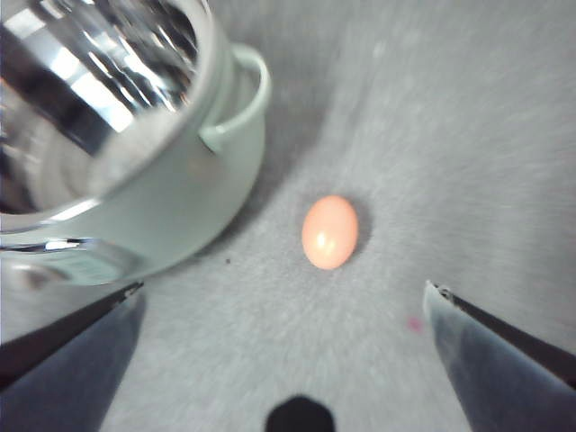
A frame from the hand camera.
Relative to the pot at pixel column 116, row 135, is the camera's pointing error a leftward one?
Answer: No
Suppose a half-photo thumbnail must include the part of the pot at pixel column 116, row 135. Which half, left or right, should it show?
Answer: Left
